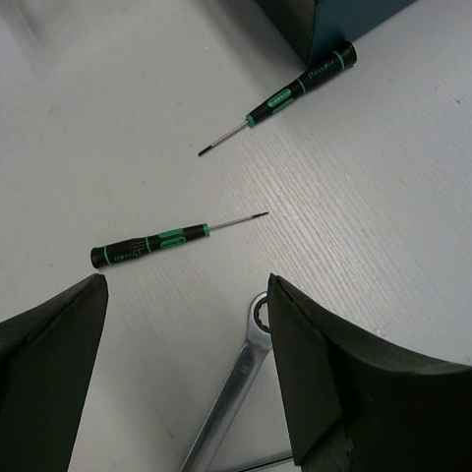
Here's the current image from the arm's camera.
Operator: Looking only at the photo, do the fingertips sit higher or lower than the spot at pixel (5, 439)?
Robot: The fingertips are higher in the photo.
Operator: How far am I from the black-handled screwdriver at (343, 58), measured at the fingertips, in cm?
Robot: I estimate 25.3 centimeters.
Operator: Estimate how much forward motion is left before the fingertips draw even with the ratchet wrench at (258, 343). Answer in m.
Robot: I'd say 0.044 meters.
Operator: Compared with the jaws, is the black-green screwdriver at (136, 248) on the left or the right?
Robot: The black-green screwdriver at (136, 248)? left.
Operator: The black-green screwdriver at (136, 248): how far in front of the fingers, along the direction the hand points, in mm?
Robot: Still 112 millimeters.
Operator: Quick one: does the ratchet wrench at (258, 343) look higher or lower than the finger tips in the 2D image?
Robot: The ratchet wrench at (258, 343) is lower in the 2D image.
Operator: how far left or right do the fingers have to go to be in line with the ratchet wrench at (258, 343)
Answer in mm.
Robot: Approximately 48 millimeters to the right.
